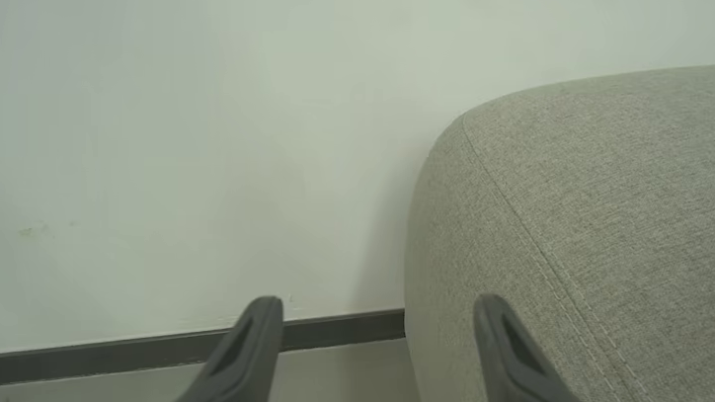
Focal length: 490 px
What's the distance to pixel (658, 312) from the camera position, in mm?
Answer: 155 mm
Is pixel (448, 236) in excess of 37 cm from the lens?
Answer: No
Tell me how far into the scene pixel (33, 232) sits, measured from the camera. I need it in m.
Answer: 0.497 m
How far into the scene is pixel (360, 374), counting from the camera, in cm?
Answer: 54.4 cm
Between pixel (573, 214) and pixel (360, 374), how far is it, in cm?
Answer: 39.5 cm
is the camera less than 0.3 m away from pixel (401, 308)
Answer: No
